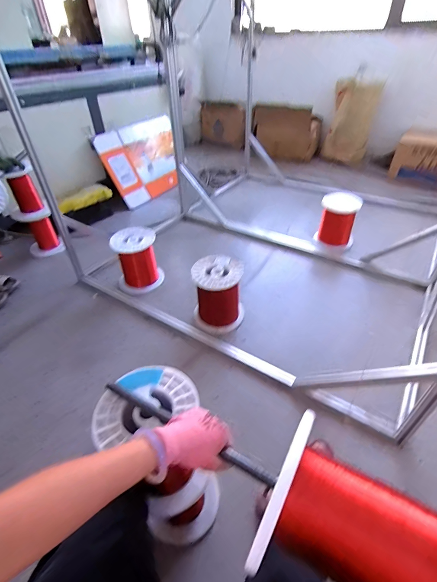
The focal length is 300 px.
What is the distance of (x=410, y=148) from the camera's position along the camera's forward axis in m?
2.223

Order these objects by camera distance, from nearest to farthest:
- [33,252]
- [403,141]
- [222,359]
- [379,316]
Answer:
[222,359] < [379,316] < [33,252] < [403,141]

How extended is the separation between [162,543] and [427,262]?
1434 millimetres

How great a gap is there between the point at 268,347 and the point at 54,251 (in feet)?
4.368

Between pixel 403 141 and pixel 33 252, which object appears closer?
pixel 33 252

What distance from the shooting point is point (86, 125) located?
1.807 metres

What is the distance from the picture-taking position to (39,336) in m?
1.274

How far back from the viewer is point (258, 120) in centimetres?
252.8

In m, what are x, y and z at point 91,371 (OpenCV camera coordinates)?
(-0.463, 0.291, 1.102)

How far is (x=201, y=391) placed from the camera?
101.0 centimetres

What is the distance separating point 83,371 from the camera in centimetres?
110.4

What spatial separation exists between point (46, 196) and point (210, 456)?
1.459 meters

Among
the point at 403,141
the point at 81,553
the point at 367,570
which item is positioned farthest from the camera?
the point at 403,141

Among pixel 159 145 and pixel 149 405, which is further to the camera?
pixel 159 145

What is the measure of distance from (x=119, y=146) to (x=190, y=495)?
1.950m

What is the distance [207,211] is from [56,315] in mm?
1086

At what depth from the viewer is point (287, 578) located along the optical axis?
1.406ft

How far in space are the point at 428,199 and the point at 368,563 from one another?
2.395 m

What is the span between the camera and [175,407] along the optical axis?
0.506 meters

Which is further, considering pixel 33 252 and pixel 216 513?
pixel 33 252

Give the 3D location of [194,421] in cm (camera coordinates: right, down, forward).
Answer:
(-3.6, 19.0, 44.2)

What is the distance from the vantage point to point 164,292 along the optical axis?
1484 mm

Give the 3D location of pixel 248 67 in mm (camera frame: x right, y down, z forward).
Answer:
(193, -1452, 1972)
